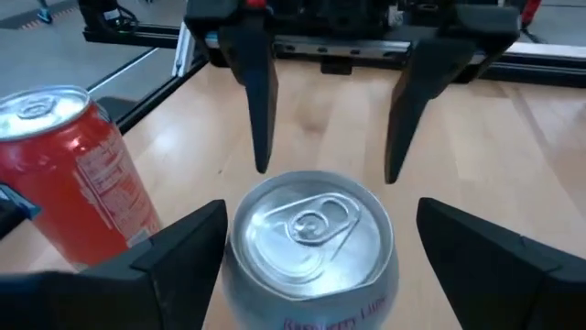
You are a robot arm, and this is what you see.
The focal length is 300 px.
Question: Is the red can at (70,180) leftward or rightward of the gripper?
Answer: I'd say left.

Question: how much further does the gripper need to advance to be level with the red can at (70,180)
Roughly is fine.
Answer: 5 centimetres along the approach axis.

